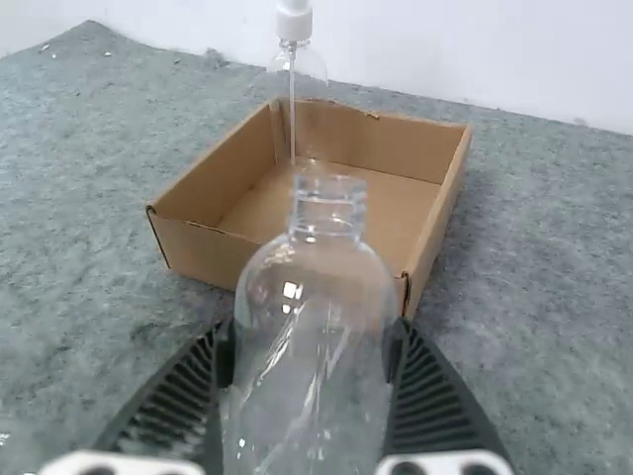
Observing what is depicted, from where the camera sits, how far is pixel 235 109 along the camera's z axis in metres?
0.446

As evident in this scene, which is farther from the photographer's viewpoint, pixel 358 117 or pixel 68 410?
pixel 358 117

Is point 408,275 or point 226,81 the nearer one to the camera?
point 408,275

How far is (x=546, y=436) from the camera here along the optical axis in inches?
7.85

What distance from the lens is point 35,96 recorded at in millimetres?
482

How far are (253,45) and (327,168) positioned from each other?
244mm

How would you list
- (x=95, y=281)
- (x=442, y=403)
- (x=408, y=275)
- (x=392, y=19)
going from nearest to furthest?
1. (x=442, y=403)
2. (x=408, y=275)
3. (x=95, y=281)
4. (x=392, y=19)

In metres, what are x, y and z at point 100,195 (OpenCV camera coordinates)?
(-0.174, -0.033, 0.344)

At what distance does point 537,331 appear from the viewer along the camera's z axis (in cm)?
24.2

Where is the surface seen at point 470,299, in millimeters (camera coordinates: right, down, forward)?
(83, 35, 259)

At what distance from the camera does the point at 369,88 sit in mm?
478

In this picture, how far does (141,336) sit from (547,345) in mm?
217

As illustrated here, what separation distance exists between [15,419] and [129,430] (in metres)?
0.181

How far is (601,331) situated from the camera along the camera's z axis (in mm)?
240

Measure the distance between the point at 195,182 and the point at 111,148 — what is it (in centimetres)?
16.2

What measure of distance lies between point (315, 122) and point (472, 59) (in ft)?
0.598

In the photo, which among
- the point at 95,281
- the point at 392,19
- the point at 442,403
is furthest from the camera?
the point at 392,19

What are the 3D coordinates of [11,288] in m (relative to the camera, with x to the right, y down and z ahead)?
(-0.194, 0.031, 0.275)

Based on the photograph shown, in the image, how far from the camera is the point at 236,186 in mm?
326

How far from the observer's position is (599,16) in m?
0.351

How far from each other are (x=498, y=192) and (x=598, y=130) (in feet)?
0.467

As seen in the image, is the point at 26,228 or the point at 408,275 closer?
the point at 408,275

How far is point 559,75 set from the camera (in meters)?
0.392
